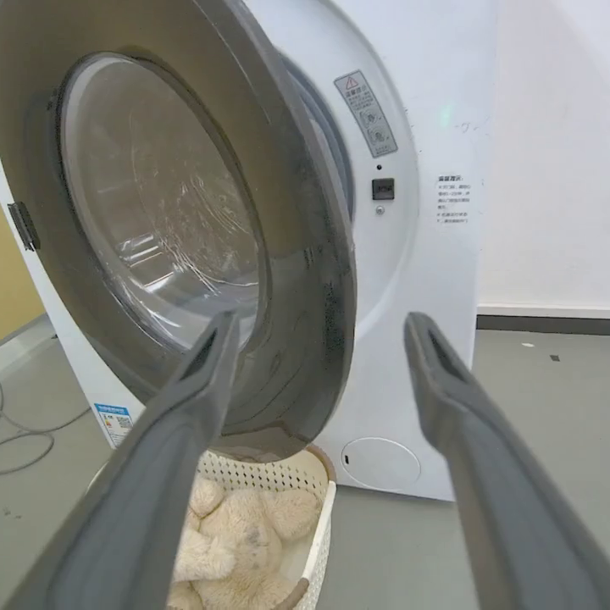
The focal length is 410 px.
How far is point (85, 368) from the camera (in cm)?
66.5
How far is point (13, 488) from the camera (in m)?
0.740
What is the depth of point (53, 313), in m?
0.614
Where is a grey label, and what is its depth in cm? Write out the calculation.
Position in the image: (354, 87)
Edges: (347, 74), (388, 153)
Apparent span = sqrt((388 - 347)^2 + (153 - 74)^2) = 89 px
Actual span: about 8.2 cm
Distance = focal length * actual span / apparent span = 410 * 8.2 / 89 = 37.8 cm
